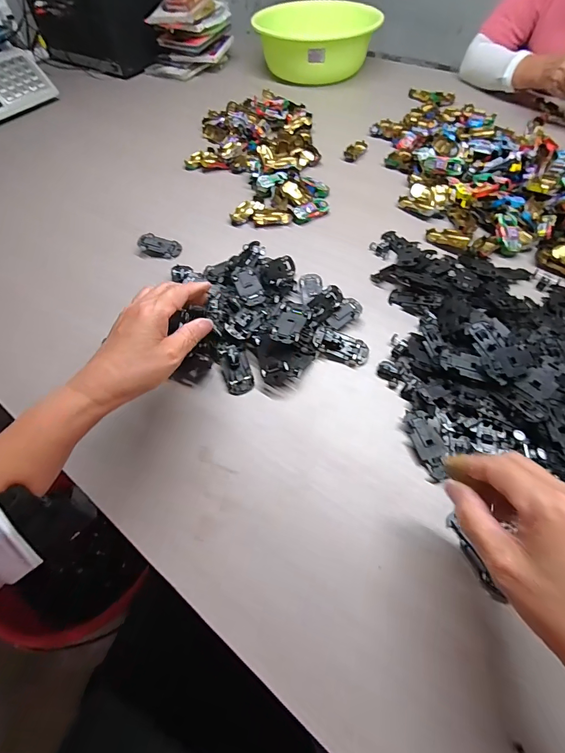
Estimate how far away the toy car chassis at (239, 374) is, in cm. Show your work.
Edge pixels: (230, 346), (245, 394)
Physical size ≈ 5.7 cm
Size in the image = sqrt((245 - 230)^2 + (394 - 346)^2) = 50 px
Focal length ≈ 370 px
Distance = focal length * physical size / size in the image = 370 * 5.7 / 50 = 42.2 cm
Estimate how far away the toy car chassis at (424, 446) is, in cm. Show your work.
Edge pixels: (407, 410), (444, 479)
Physical size ≈ 7.7 cm
Size in the image = sqrt((444 - 407)^2 + (479 - 410)^2) = 78 px
Distance = focal length * physical size / size in the image = 370 * 7.7 / 78 = 36.5 cm
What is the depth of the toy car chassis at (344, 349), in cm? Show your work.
Edge pixels: (313, 337), (368, 358)
Physical size ≈ 6.9 cm
Size in the image = sqrt((368 - 313)^2 + (358 - 337)^2) = 59 px
Distance = focal length * physical size / size in the image = 370 * 6.9 / 59 = 43.3 cm
